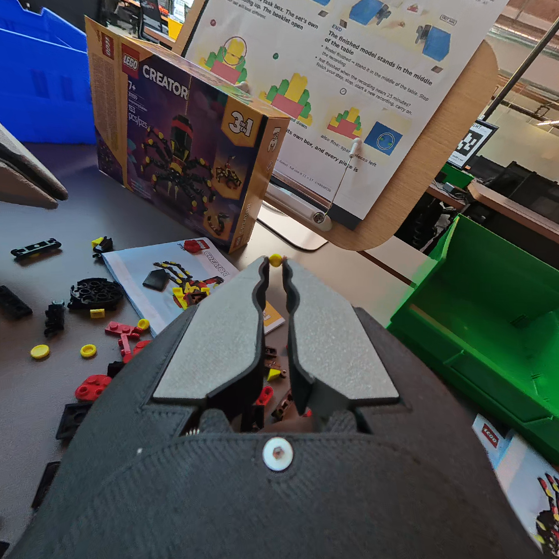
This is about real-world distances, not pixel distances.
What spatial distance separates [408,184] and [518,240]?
5.311 ft

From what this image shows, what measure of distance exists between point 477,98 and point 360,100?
0.111m

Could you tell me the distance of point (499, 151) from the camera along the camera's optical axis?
500.5 centimetres

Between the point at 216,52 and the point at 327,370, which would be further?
the point at 216,52

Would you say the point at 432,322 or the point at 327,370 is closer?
the point at 327,370

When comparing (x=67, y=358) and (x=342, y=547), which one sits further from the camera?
(x=67, y=358)

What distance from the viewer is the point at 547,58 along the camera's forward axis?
4344 mm

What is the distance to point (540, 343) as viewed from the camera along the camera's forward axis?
0.366m

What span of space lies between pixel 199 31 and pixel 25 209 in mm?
274

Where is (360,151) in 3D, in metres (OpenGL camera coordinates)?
(0.087, 0.139, -0.273)

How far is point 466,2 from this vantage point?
0.248 metres

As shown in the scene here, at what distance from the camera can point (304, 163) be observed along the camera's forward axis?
0.284 meters

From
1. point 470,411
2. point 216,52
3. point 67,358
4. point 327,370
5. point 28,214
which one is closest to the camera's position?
point 327,370

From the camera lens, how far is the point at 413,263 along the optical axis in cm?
46.7

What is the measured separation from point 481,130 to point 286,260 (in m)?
2.467

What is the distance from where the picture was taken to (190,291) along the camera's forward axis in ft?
0.725

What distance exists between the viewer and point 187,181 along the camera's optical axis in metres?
0.255

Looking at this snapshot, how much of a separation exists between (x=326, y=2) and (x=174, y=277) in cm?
32.8

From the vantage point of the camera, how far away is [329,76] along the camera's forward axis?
0.893ft

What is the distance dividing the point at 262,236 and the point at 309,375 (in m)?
0.284

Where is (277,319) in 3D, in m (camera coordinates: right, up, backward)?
(-0.003, -0.037, -0.235)

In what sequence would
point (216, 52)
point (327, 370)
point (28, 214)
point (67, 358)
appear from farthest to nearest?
point (216, 52), point (28, 214), point (67, 358), point (327, 370)

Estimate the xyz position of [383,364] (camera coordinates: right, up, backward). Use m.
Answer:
(0.030, -0.025, -0.074)
